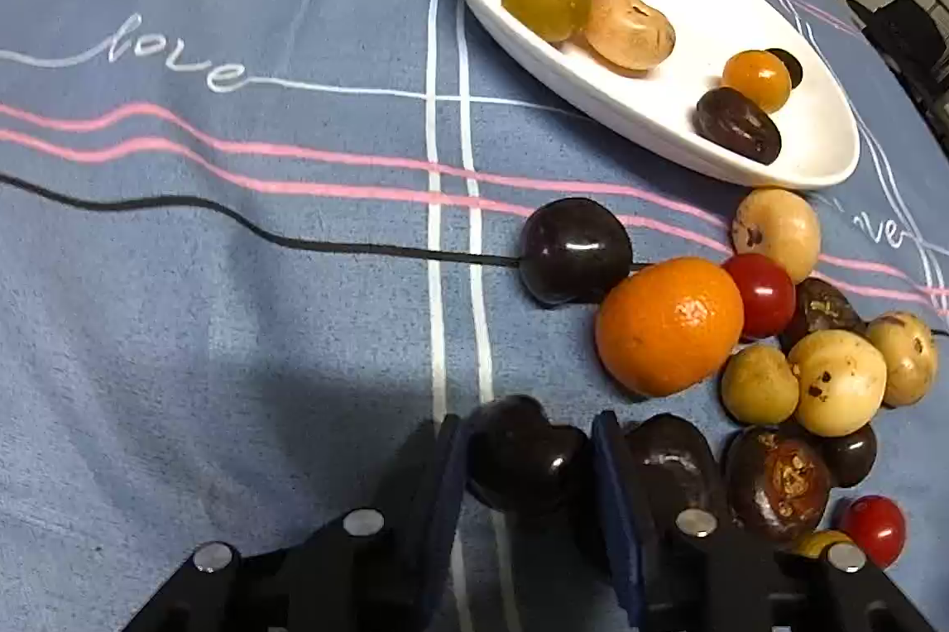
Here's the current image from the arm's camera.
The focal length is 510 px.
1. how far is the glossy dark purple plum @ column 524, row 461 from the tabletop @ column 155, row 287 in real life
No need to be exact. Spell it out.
one hundred ten millimetres
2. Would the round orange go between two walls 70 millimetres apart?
yes
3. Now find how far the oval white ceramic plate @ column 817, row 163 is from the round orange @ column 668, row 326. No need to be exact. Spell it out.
one hundred seventy-four millimetres
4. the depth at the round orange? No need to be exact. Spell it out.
one hundred twenty-nine millimetres
